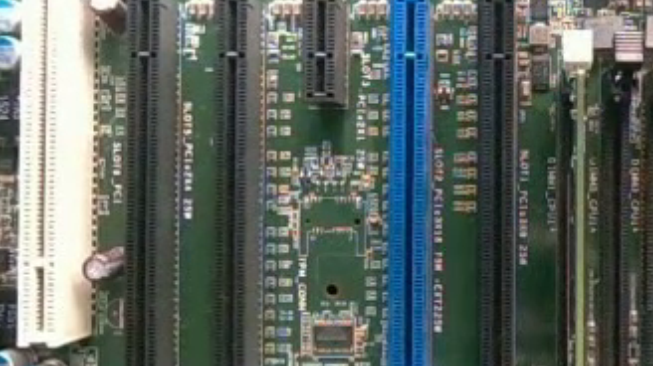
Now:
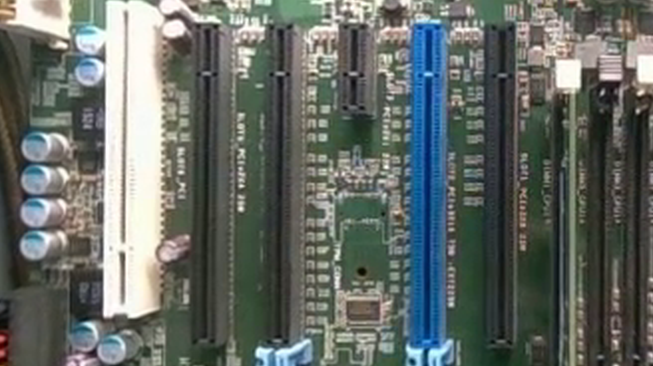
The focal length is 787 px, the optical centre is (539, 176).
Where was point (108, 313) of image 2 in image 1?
[23, 341]
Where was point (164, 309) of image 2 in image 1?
[96, 335]
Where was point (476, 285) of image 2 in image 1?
[468, 306]
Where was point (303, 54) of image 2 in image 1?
[262, 32]
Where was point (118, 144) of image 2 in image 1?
[36, 137]
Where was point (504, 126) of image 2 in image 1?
[501, 117]
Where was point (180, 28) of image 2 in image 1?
[111, 0]
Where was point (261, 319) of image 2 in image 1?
[210, 347]
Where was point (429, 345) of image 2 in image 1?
out of view
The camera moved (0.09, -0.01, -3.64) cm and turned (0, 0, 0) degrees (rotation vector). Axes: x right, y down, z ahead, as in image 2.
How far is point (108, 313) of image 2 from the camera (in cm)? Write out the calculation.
In image 1: (23, 341)
Lens distortion: too large to triangulate
Estimated depth: about 21.0 cm
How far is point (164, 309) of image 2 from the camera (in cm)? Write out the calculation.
In image 1: (96, 335)
Lens distortion: small
Corrected for the turn = (96, 335) rotated by (0, 0, 0) degrees = (96, 335)
Parallax in x = 96 - 164 = -68 px
Pixels from centre = 96 - 539 = -443 px
Depth = (focal length * move right - pixels from centre * move ahead) / parallax = (787 * 0.09 - (-443) * (-3.64)) / (-68) = (70.83 - 1612.52) / (-68) = -1541.69 / (-68) = 22.7 cm
